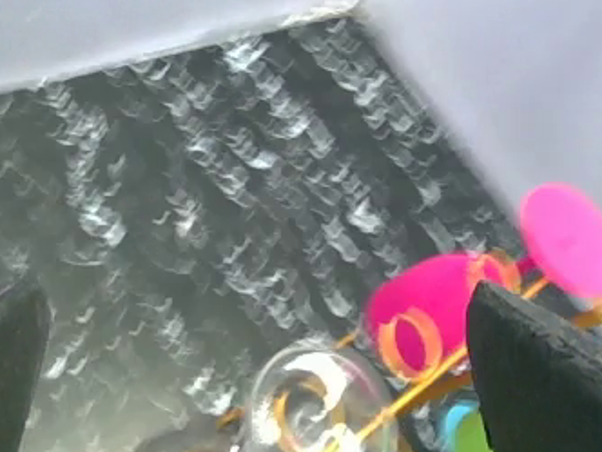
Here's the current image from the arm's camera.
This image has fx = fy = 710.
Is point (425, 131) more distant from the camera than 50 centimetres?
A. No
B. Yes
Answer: B.
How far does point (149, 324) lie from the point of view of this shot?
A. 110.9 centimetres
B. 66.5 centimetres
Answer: B.
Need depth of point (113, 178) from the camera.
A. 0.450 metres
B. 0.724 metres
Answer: B.
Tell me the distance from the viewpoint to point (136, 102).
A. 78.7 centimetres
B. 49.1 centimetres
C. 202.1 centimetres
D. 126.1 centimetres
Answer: A.
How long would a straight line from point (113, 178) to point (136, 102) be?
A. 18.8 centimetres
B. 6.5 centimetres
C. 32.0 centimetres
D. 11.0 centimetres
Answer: D.
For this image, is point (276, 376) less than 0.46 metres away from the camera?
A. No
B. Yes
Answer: B.
